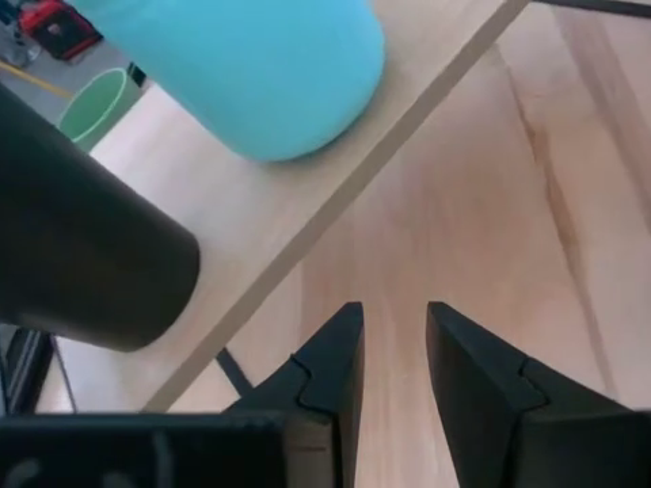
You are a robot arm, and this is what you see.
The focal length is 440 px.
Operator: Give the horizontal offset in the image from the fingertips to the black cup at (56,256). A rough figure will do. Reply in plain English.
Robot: Centering the tool tip on the black cup at (56,256) calls for a sideways translation of 10 centimetres to the left.
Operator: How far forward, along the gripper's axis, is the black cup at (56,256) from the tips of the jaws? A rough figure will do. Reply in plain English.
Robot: Only counting the approach direction, the black cup at (56,256) is forward of the fingertip plane by 3 centimetres.
